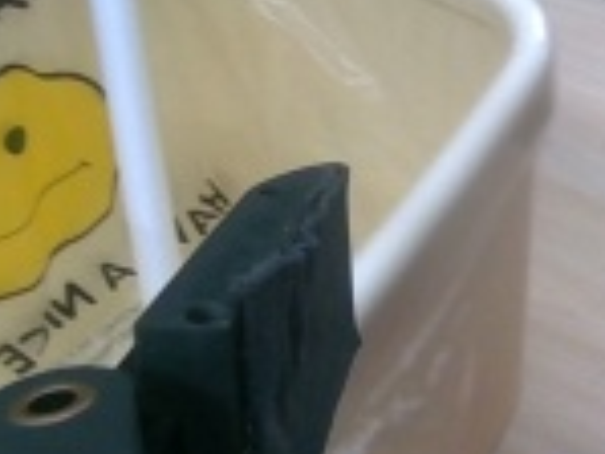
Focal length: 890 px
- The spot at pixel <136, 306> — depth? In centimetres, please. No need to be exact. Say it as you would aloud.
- thirty-three centimetres
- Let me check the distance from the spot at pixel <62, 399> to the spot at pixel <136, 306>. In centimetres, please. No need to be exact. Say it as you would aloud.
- twenty-six centimetres
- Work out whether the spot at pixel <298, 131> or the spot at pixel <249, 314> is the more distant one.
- the spot at pixel <298, 131>
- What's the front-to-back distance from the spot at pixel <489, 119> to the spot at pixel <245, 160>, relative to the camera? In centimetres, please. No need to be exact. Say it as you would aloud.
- fifteen centimetres
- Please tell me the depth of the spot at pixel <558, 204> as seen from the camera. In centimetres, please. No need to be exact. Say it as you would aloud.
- thirty-three centimetres
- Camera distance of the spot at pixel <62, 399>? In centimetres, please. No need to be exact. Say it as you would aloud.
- seven centimetres
